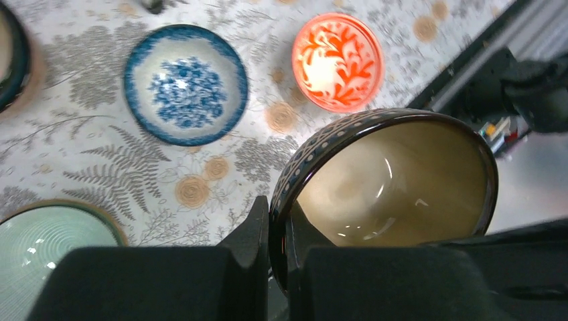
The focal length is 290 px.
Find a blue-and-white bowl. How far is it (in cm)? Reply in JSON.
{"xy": [186, 83], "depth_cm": 32.5}
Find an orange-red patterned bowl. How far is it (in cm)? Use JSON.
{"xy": [337, 60], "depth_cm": 37.8}
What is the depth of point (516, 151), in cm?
47.3
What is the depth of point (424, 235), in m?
0.16
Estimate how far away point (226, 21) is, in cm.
36.0
